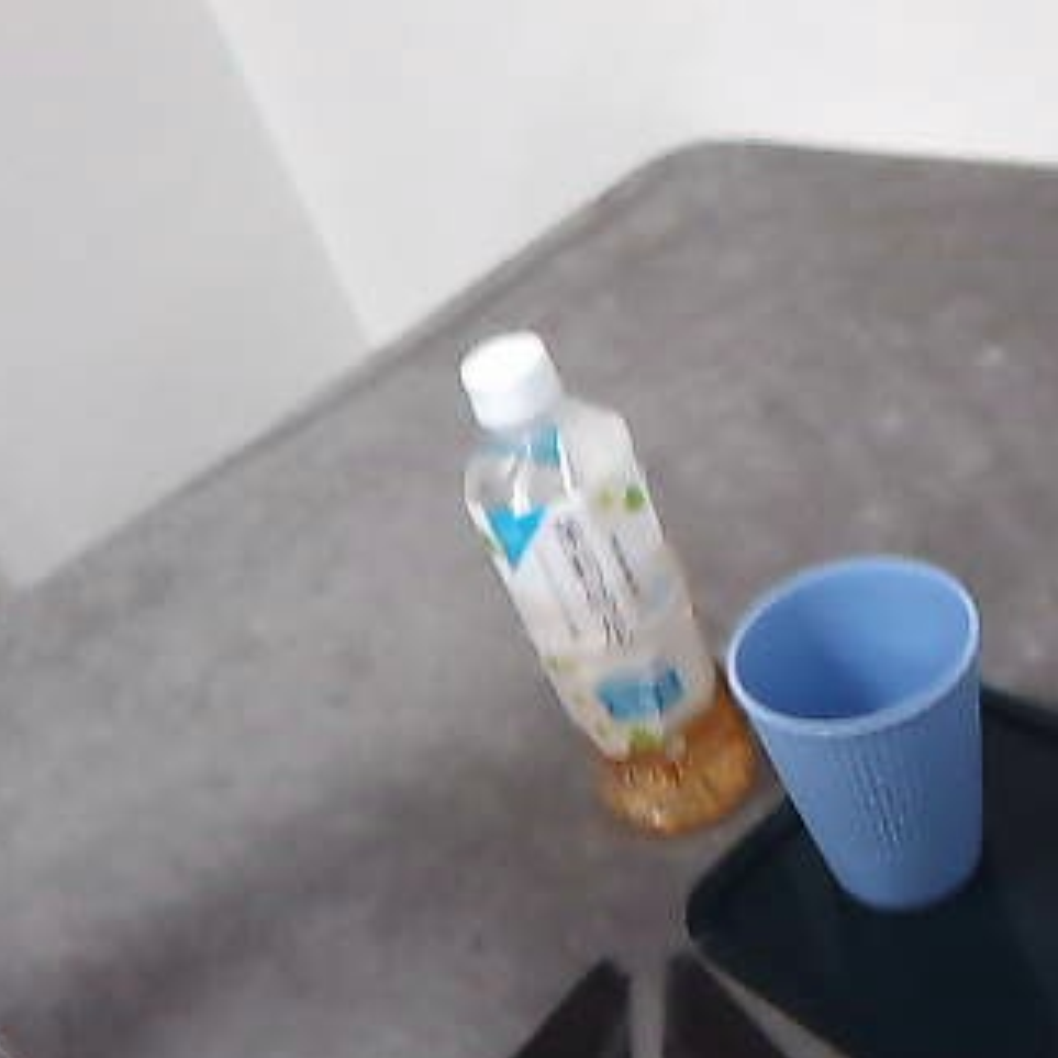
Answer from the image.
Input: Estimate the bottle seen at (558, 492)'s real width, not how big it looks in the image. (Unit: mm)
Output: 59
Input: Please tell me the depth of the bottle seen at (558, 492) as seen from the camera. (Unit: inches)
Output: 19.5
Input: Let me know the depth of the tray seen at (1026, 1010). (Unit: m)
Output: 0.483
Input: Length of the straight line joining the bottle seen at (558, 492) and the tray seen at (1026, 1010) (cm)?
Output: 22.9
